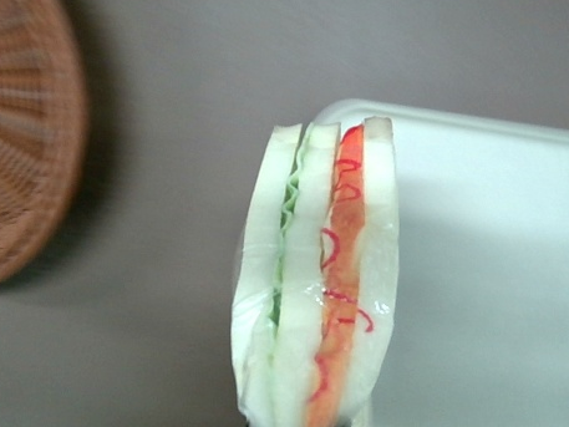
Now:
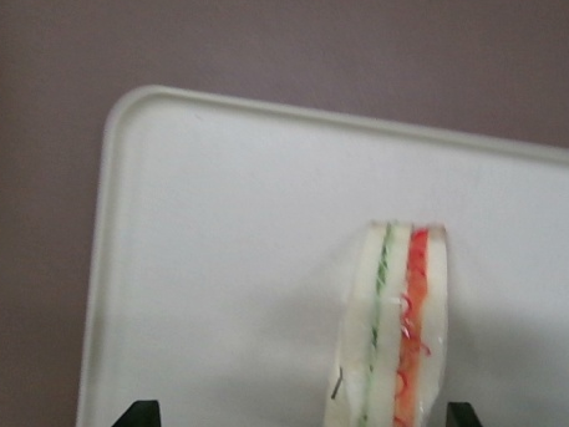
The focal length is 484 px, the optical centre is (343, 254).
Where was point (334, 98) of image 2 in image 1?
[520, 115]
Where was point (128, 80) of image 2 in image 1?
[330, 95]
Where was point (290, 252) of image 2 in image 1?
[471, 248]
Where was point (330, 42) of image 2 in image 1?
[520, 64]
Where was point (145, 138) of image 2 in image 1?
hidden
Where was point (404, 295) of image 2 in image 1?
moved
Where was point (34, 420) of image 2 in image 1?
hidden
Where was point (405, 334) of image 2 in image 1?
moved
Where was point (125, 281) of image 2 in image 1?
hidden
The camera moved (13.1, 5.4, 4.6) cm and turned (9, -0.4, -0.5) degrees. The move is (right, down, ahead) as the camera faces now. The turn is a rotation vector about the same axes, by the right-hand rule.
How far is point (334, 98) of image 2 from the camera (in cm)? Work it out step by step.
In image 1: (520, 115)
Lens distortion: small
Corrected for the turn = (520, 115) rotated by (-9, 0.4, 0.5) degrees = (519, 196)
Shift in x = 519 − 334 = 185 px
Pixels from centre = 519 − 343 = 176 px
Depth = (focal length × move right − pixels from centre × move ahead) / shift = (484 × 13.1 − 176 × 4.6) / 185 = (6340.4 − 809.6) / 185 = 5530.8 / 185 = 29.9 cm
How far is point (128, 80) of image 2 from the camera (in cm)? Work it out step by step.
In image 1: (330, 95)
Lens distortion: small
Corrected for the turn = (330, 95) rotated by (-9, 0.4, 0.5) degrees = (335, 176)
Shift in x = 335 − 128 = 207 px
Pixels from centre = 335 − 343 = -8 px
Depth = (focal length × move right − pixels from centre × move ahead) / shift = (484 × 13.1 − (-8) × 4.6) / 207 = (6340.4 − (-36.8)) / 207 = 6377.2 / 207 = 30.8 cm
